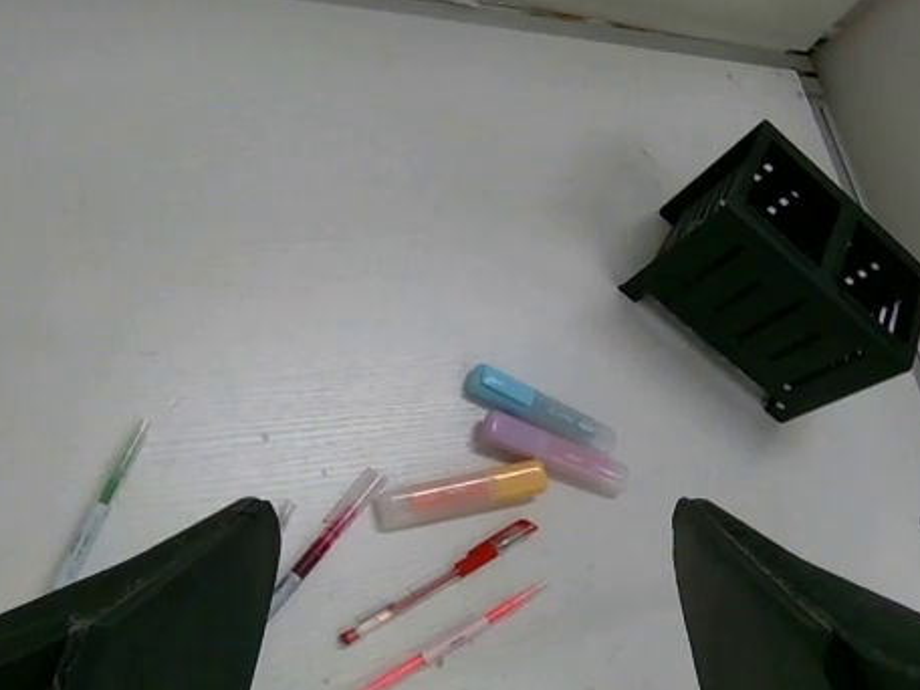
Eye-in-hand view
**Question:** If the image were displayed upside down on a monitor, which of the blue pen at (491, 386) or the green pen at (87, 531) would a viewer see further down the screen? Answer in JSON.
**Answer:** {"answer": "the blue pen"}

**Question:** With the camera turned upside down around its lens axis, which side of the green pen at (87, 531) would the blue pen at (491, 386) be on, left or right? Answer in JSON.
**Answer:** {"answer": "left"}

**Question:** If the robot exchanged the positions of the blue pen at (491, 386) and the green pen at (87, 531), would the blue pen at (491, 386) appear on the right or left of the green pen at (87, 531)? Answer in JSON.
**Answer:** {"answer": "left"}

